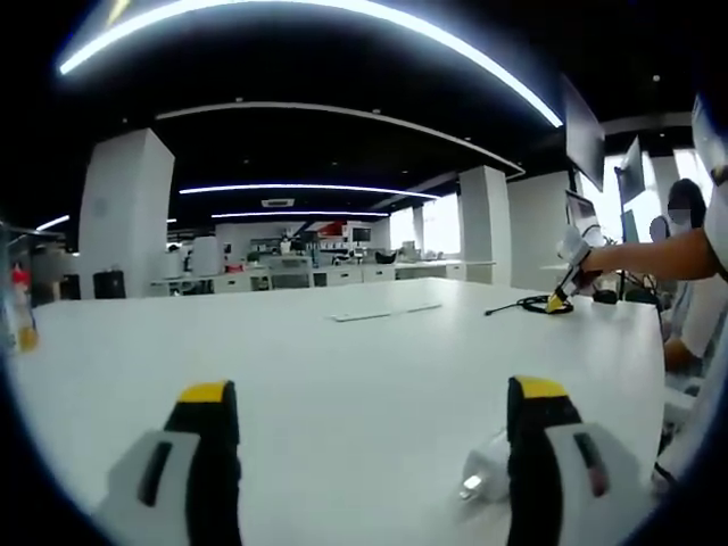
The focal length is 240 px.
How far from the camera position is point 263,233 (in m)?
5.570

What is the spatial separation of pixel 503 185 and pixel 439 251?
2536 mm

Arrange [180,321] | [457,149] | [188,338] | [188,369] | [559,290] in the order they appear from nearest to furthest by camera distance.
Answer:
[188,369]
[188,338]
[559,290]
[180,321]
[457,149]

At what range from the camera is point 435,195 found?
6.138 meters

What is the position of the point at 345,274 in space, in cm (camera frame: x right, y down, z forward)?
(-26.9, 2.3, 264.1)

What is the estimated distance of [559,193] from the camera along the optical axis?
3.849 metres

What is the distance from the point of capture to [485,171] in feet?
13.611

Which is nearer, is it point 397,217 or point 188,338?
point 188,338

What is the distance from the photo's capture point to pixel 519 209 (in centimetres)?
496.3

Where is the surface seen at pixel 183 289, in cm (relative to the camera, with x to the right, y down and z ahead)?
(-249.1, 22.6, 249.6)

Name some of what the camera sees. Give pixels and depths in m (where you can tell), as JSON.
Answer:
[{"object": "flat white strip", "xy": [381, 311], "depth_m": 0.615}, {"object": "cable coil", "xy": [530, 304]}, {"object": "white charger adapter", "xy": [484, 473]}, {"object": "bottle", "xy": [17, 319]}]

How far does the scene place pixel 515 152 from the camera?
3.544 metres

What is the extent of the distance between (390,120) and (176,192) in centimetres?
484.6

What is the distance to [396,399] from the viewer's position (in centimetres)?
22.0

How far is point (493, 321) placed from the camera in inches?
18.24

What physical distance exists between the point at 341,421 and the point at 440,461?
0.315ft

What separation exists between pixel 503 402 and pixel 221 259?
2.736 metres

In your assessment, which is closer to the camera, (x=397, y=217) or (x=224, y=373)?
(x=224, y=373)
